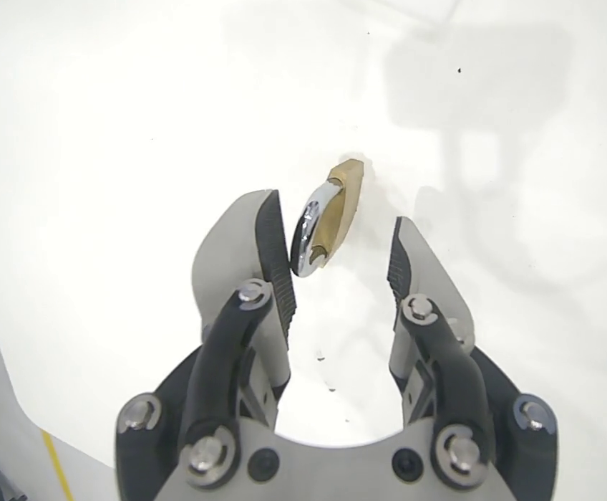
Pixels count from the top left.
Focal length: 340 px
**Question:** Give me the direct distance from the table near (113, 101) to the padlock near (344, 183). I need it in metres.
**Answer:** 0.152 meters

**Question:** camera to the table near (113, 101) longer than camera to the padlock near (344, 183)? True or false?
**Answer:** true

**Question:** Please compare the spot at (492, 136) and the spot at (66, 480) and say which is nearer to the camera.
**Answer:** the spot at (492, 136)

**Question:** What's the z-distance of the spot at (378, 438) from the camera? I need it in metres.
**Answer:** 0.232 meters

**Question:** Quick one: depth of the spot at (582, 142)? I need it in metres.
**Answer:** 0.126 meters

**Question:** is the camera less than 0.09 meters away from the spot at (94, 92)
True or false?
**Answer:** false

